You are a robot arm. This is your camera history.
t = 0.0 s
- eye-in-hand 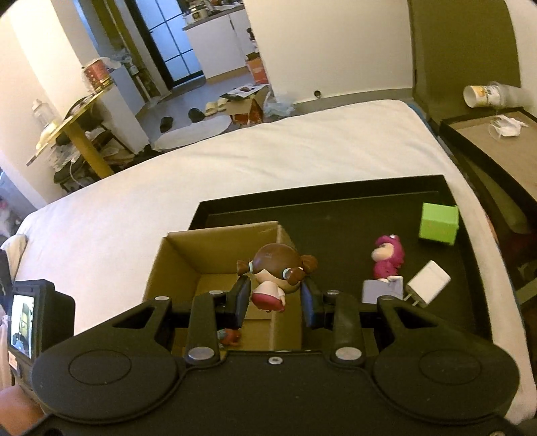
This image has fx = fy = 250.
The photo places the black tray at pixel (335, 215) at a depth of 340 millimetres.
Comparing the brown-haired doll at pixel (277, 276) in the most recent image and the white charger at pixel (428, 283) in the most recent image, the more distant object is the white charger.
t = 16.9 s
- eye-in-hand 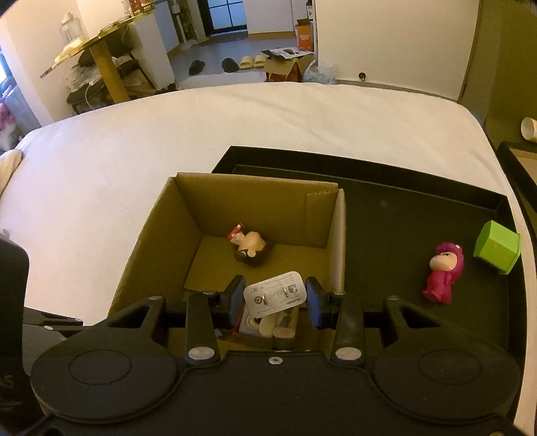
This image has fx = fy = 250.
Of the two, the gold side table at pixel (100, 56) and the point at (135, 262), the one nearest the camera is the point at (135, 262).
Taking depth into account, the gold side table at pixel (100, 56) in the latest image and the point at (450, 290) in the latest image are 1167 millimetres apart.
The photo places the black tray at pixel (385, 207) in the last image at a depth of 268 millimetres.
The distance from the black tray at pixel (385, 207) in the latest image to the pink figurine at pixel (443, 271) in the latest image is 103 millimetres.
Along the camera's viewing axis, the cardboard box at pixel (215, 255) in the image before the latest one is 288 millimetres out.
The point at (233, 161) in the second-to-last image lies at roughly 488 millimetres from the camera.
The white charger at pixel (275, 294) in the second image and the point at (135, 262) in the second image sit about 108 millimetres from each other.
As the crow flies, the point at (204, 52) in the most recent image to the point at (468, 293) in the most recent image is 2476 millimetres.
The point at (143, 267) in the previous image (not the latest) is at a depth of 381 millimetres.
